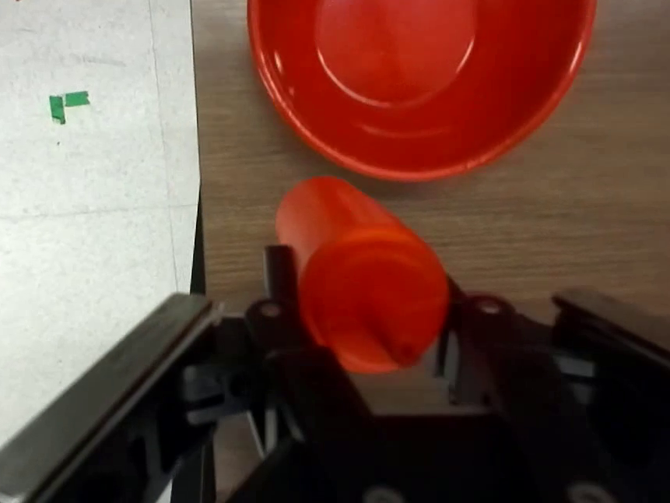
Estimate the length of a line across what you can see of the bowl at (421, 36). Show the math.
Real span ≈ 14.7 cm
Edges: (254, 61), (580, 61)
Span in pixels = 580 − 254 = 326 px
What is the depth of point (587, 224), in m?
0.341
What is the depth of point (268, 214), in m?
0.343
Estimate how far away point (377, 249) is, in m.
0.136
